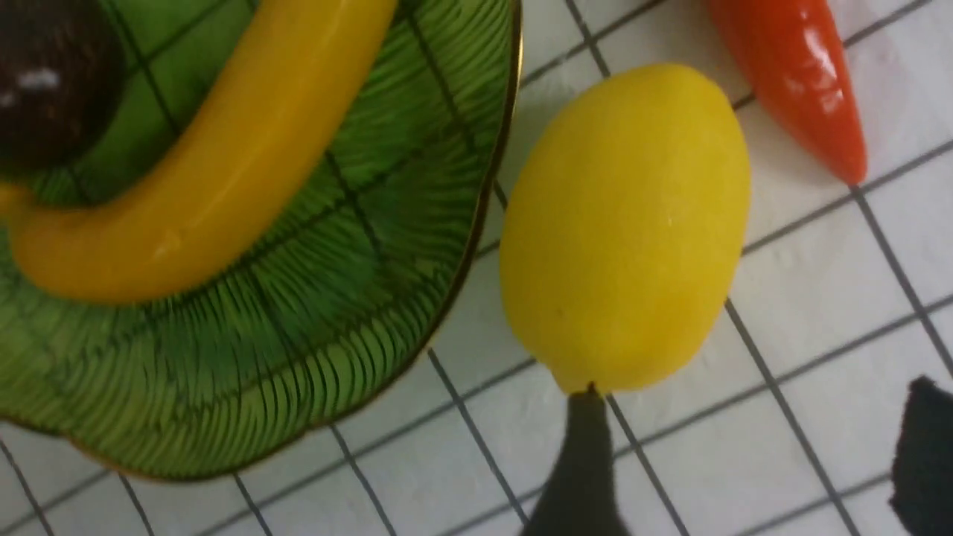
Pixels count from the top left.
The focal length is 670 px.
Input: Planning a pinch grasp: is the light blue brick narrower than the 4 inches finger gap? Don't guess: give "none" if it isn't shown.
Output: none
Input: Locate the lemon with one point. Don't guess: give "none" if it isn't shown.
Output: x=626, y=223
